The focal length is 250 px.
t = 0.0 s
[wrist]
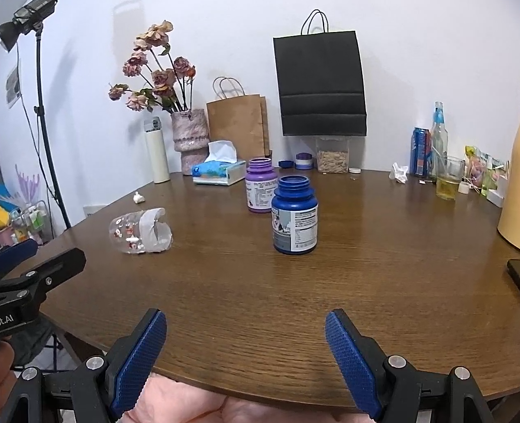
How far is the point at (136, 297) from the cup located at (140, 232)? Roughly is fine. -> About 11 centimetres apart.
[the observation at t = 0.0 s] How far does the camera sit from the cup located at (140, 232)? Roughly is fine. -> The cup located at (140, 232) sits about 35 centimetres away.
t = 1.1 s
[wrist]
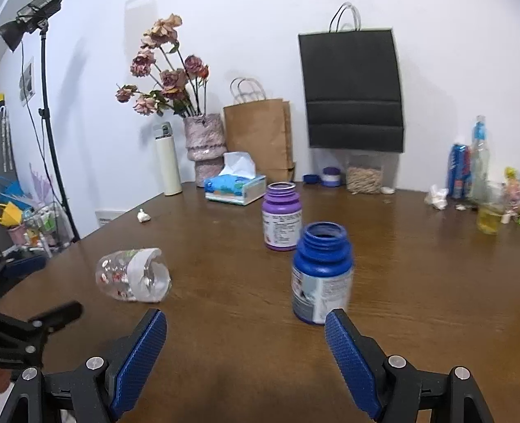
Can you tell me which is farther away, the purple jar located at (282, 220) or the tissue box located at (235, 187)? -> The tissue box is further away.
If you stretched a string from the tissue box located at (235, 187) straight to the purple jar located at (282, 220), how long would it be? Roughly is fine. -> Roughly 25 centimetres in a straight line.
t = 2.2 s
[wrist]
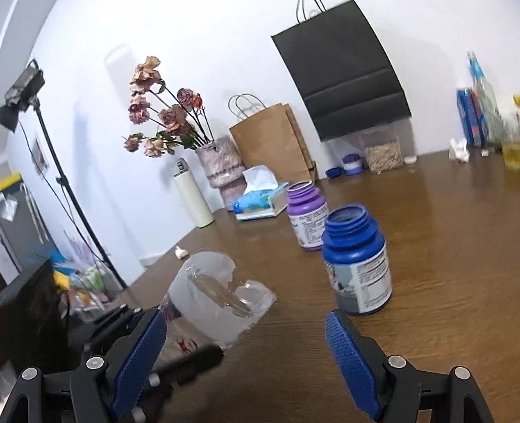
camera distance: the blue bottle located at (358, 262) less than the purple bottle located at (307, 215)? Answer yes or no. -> Yes.
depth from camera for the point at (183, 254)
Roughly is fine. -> Roughly 60 centimetres.
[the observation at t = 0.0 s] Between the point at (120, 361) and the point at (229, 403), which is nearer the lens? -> The point at (120, 361) is the nearer one.
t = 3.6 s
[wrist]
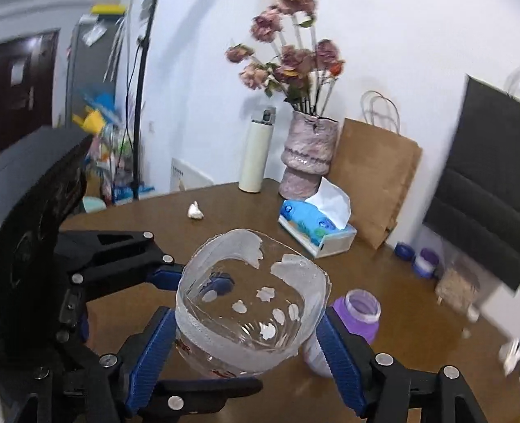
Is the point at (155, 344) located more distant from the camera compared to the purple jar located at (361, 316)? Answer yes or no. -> No.
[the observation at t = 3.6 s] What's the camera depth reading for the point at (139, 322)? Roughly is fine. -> Looks like 25 centimetres.
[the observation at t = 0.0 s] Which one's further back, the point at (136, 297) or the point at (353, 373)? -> Farther: the point at (136, 297)
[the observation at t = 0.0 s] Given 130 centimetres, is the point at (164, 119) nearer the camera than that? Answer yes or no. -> Yes.
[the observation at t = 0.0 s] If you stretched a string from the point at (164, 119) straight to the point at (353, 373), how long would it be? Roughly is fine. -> It comes to 104 centimetres.
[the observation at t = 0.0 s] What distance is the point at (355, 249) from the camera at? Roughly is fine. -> Approximately 34 centimetres.
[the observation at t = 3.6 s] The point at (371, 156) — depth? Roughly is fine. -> The point at (371, 156) sits about 54 centimetres away.
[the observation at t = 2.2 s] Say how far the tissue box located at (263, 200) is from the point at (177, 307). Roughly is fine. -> I get 45 centimetres.
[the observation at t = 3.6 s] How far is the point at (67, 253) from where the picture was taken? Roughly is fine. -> Estimated at 11 centimetres.
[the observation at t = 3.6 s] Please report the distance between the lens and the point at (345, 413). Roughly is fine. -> Estimated at 20 centimetres.
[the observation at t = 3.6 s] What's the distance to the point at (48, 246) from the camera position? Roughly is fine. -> Depth: 8 centimetres.
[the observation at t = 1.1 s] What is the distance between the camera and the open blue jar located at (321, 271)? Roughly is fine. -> About 22 centimetres from the camera.
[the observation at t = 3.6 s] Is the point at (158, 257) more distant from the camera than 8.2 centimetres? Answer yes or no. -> Yes.
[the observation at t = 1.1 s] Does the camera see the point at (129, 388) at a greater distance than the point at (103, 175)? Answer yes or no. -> No.
